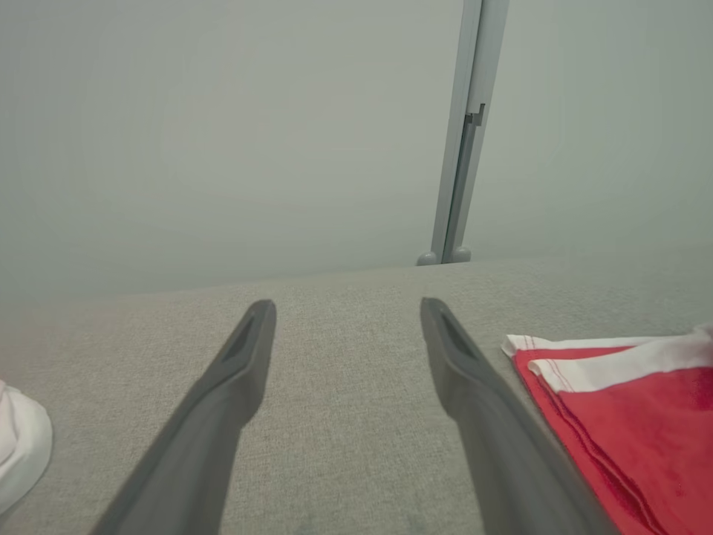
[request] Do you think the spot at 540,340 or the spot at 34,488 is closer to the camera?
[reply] The spot at 34,488 is closest.
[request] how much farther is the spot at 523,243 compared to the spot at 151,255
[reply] Depth difference is 18.0 cm.
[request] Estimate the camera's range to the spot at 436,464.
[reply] The spot at 436,464 sits about 18.4 cm away.
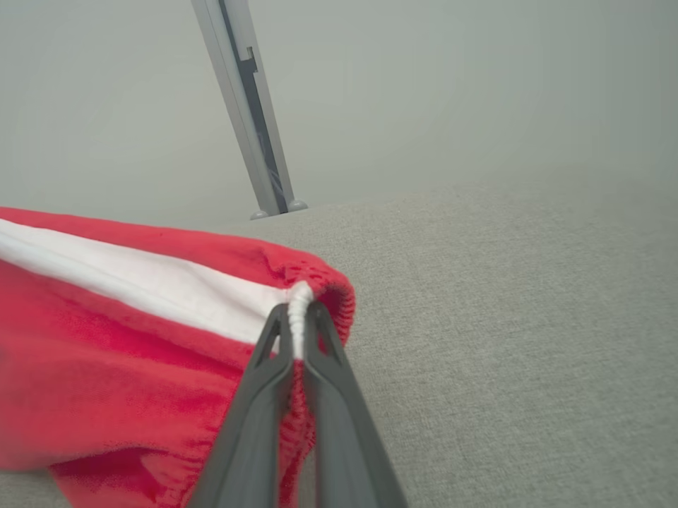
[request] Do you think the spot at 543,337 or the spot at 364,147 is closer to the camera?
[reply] The spot at 543,337 is closest.
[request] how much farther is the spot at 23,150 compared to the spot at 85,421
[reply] Depth difference is 41.5 cm.
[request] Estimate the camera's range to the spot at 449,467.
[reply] The spot at 449,467 sits about 14.5 cm away.
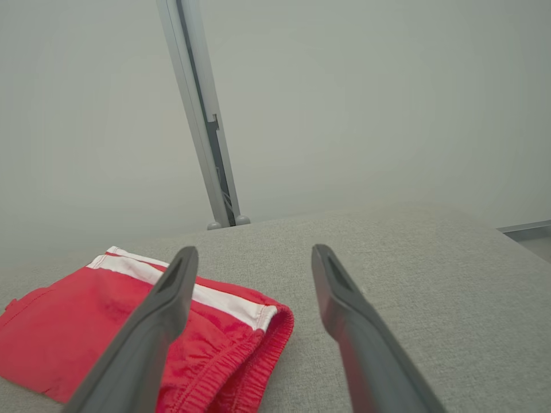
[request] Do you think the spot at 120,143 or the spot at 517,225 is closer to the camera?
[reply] The spot at 120,143 is closest.
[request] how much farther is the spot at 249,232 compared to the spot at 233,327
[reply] Depth difference is 22.0 cm.
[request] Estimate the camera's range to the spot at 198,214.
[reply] The spot at 198,214 sits about 71.7 cm away.
